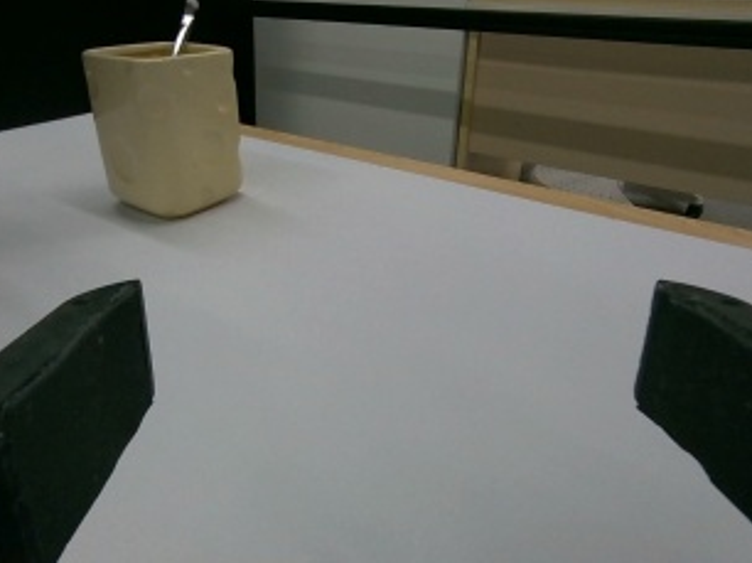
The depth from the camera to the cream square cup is 34 cm.
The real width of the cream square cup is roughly 10 cm.
